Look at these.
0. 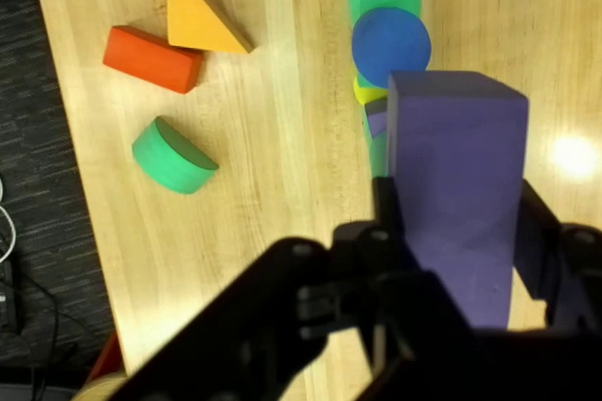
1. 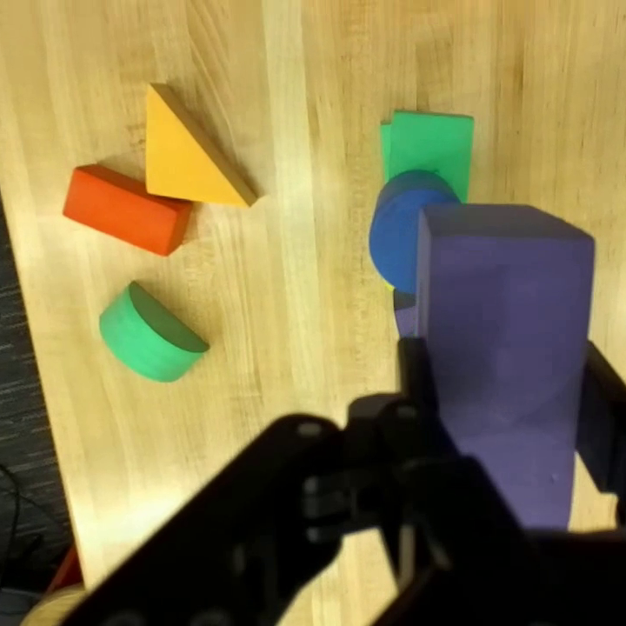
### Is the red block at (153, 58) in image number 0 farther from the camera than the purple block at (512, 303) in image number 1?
yes

